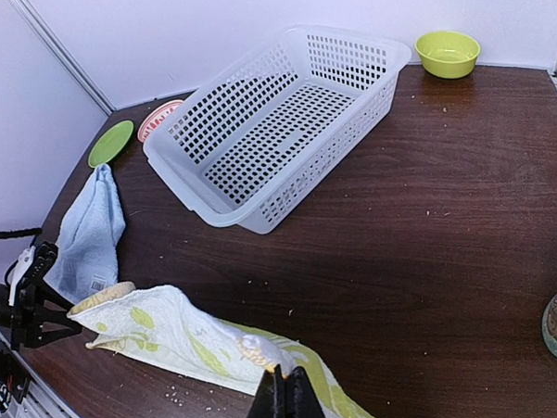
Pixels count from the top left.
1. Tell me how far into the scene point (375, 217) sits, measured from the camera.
0.365 meters
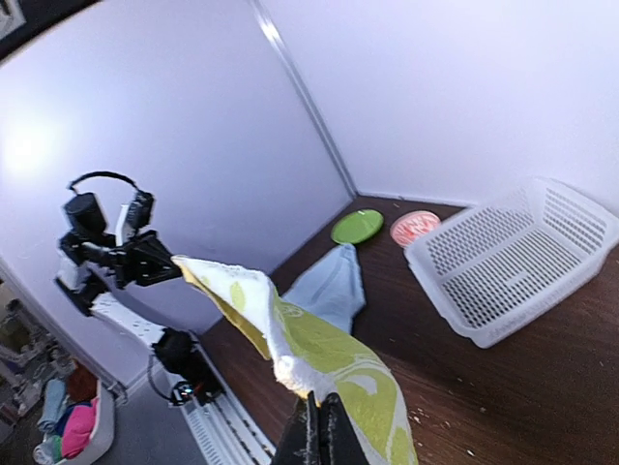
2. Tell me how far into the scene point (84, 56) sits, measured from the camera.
0.608 meters
